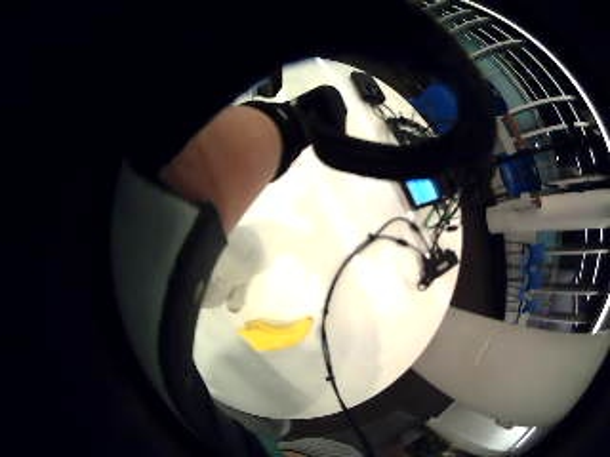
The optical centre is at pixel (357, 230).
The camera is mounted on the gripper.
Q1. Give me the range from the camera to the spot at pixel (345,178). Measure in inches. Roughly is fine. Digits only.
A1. 11

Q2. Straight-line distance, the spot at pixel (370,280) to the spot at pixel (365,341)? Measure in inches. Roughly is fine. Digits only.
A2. 5

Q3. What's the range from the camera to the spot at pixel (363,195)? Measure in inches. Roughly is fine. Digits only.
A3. 12

